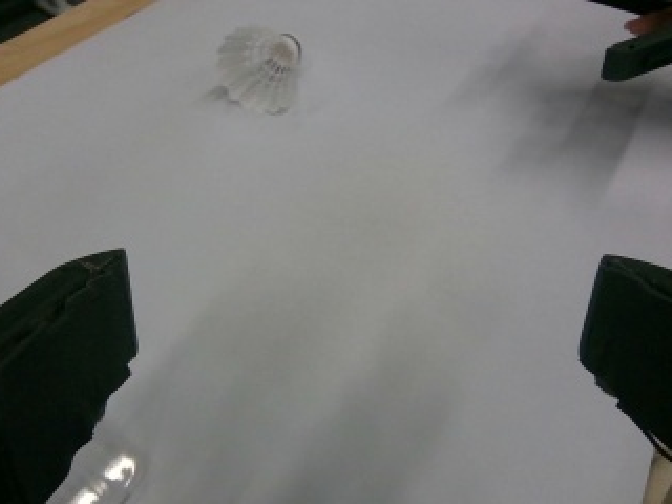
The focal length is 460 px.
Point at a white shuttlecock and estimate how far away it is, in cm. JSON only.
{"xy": [261, 53], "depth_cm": 36.5}
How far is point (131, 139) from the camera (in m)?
0.330
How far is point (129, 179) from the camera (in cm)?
30.7
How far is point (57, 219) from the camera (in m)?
0.286
